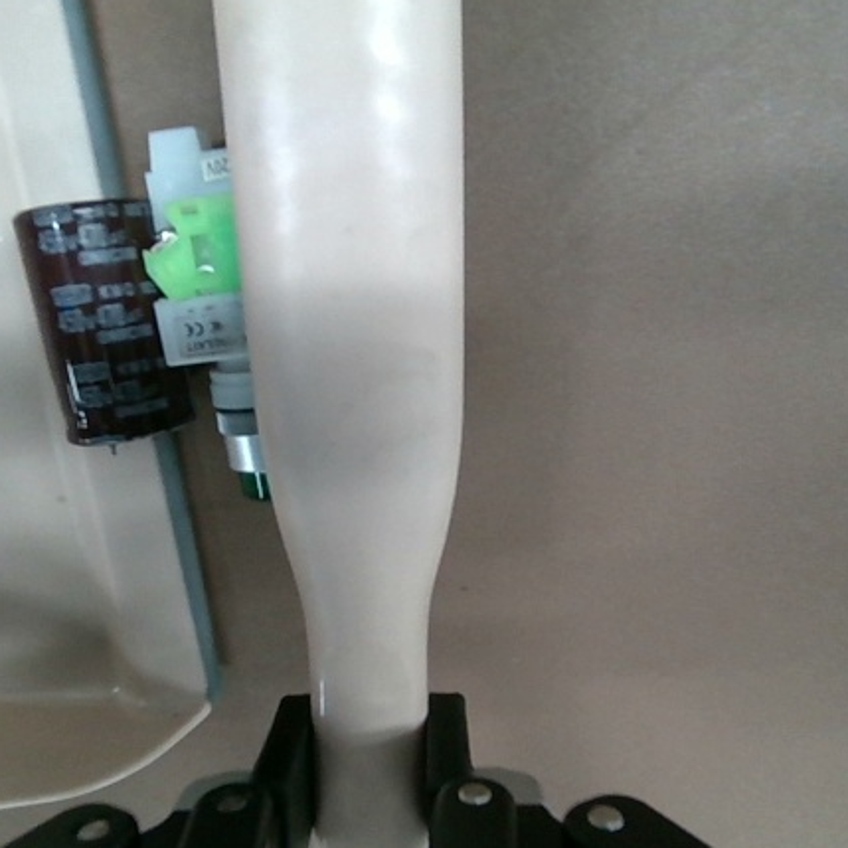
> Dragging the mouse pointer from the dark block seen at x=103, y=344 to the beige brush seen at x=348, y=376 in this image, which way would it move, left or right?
right
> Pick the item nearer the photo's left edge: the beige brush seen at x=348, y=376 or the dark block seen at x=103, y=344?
the dark block
